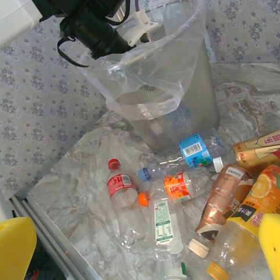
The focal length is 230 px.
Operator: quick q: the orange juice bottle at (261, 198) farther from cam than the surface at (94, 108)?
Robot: no
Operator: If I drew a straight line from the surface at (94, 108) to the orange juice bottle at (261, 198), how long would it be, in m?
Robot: 0.704 metres
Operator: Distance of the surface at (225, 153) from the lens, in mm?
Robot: 453 millimetres
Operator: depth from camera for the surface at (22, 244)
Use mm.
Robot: 86 millimetres
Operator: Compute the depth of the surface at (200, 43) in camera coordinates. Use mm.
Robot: 399 millimetres
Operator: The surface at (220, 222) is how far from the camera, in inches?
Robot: 14.7 inches
